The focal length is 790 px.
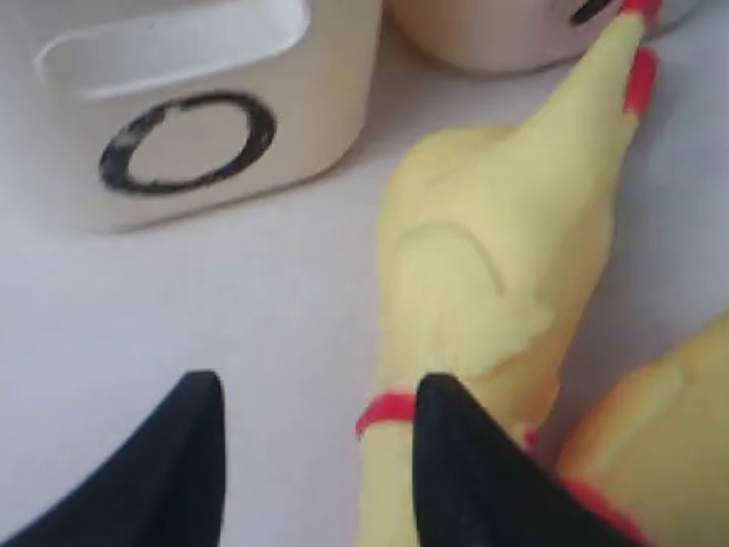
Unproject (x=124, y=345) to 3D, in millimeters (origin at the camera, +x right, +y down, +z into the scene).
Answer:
(-89, 27, 292)

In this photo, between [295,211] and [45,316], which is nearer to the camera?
[45,316]

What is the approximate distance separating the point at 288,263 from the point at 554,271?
120mm

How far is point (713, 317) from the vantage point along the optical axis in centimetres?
31.4

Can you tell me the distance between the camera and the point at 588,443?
0.242 m

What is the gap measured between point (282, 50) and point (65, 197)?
0.101 m

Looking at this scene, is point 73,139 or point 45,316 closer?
point 73,139

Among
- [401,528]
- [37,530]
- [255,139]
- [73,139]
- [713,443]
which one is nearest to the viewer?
[37,530]

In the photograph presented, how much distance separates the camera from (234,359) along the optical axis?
0.959 feet

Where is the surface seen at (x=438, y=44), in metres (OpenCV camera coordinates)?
(0.033, -0.103, 0.353)

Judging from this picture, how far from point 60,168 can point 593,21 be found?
234 mm

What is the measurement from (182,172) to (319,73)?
0.063m

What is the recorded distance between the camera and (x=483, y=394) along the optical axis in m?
0.213

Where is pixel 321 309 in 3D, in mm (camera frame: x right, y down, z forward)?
(-17, 14, 304)

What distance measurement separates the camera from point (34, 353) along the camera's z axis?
0.289m

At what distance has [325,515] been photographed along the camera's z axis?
269 millimetres

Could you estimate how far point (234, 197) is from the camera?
1.034 feet

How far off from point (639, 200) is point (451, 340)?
6.33 inches

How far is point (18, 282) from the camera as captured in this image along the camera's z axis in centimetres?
30.2

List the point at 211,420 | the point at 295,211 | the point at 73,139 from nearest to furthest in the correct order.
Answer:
1. the point at 211,420
2. the point at 73,139
3. the point at 295,211

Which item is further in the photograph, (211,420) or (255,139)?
(255,139)

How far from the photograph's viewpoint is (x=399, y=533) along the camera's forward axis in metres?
0.204

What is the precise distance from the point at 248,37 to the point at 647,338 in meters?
0.218
